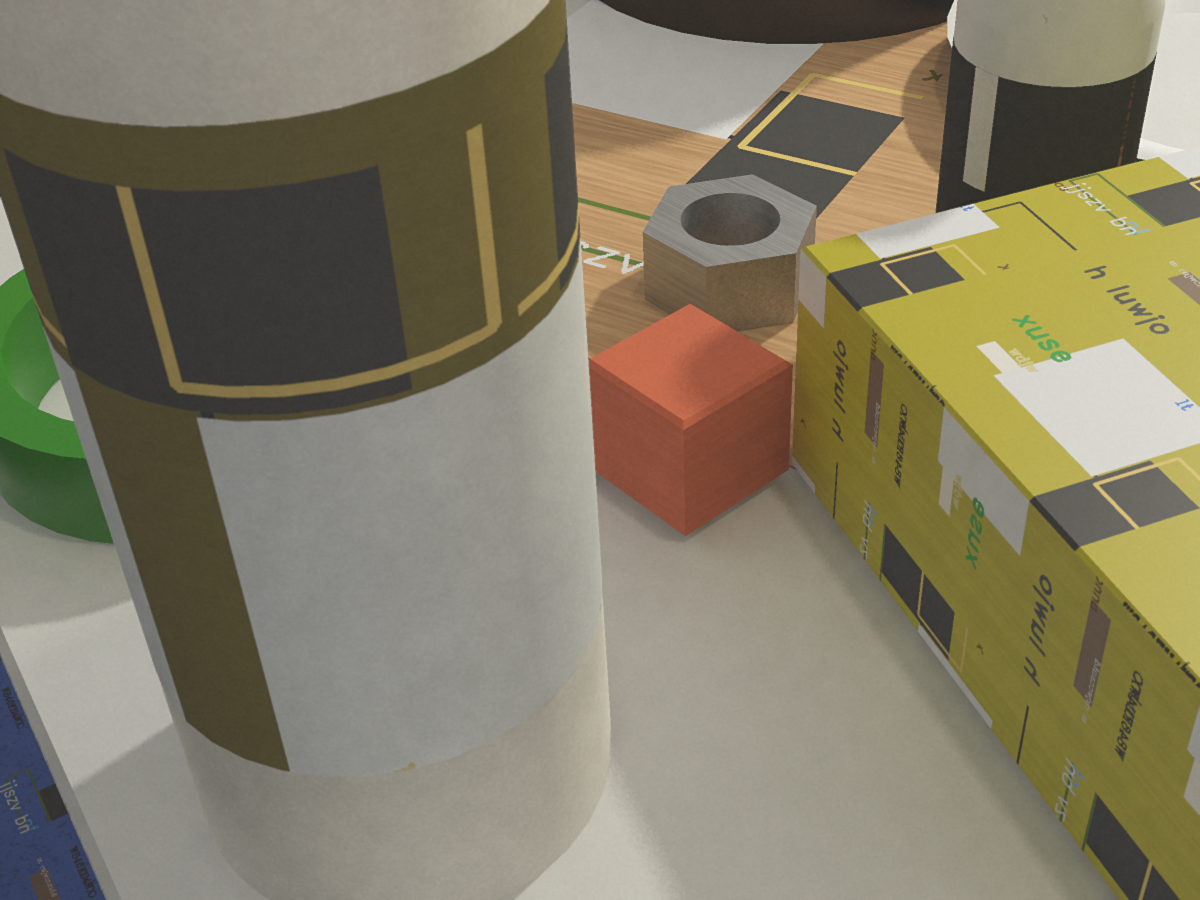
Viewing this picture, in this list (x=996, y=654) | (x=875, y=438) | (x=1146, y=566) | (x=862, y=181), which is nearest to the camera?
(x=1146, y=566)

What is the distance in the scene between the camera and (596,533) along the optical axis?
10.14 inches

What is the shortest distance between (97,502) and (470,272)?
0.558 feet

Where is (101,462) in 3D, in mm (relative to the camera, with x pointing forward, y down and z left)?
(220, 2, 68)

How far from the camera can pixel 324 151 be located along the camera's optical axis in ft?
0.581

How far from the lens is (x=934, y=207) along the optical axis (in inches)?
17.09

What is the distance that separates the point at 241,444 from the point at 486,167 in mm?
47

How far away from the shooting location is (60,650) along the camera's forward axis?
0.322m

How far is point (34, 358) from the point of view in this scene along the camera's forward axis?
0.381 meters

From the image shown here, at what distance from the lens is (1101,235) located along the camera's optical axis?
0.315 meters

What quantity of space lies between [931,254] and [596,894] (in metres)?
0.137

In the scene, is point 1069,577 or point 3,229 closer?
point 1069,577

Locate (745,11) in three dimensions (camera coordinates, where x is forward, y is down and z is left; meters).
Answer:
(0.509, -0.139, -0.046)

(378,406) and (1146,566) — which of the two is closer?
(378,406)

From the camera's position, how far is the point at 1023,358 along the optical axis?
0.938 feet

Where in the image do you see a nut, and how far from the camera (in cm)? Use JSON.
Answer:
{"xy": [728, 272], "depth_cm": 38.2}

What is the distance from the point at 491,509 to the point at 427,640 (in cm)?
2.2

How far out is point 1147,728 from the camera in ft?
0.794
